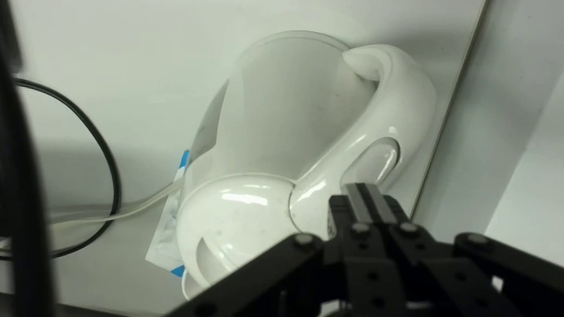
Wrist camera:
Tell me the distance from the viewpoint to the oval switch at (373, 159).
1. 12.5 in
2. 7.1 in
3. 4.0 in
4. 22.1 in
2.

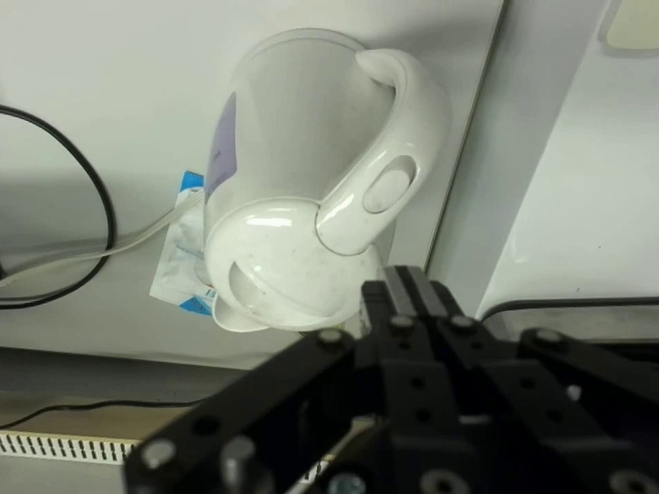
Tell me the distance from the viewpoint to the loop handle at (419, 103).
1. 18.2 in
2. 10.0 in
2.

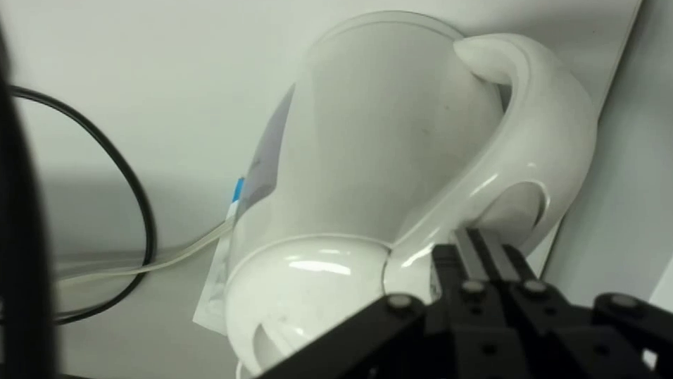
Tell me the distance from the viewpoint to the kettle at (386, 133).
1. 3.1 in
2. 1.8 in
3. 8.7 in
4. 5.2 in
3.

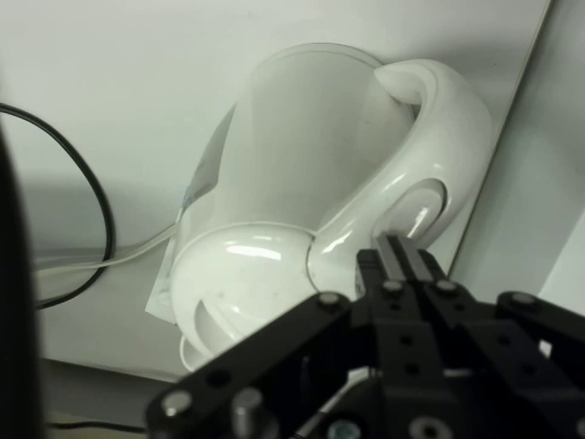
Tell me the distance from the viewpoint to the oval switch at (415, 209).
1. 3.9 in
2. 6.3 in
2.

